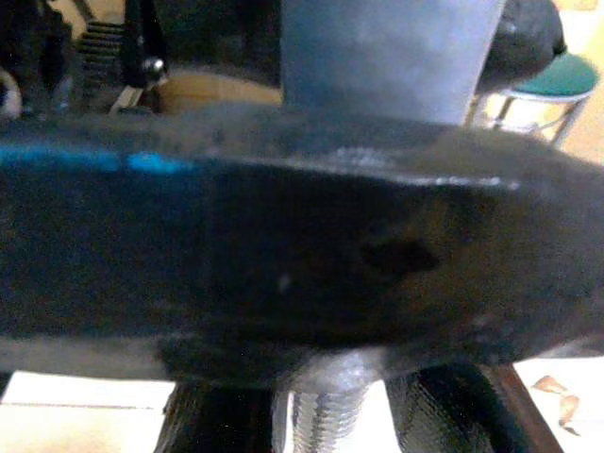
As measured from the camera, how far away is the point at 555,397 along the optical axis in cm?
78.9

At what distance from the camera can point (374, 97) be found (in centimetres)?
5.3

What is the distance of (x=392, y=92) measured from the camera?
53 millimetres

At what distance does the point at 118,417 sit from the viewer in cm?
74.4

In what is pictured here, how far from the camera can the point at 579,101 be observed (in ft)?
2.821

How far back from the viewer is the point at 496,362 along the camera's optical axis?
6.2 cm

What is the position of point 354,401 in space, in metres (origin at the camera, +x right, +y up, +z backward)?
(0.013, -0.044, -0.094)

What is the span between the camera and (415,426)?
0.070 m

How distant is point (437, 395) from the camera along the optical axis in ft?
0.211

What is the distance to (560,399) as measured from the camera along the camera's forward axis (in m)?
0.787
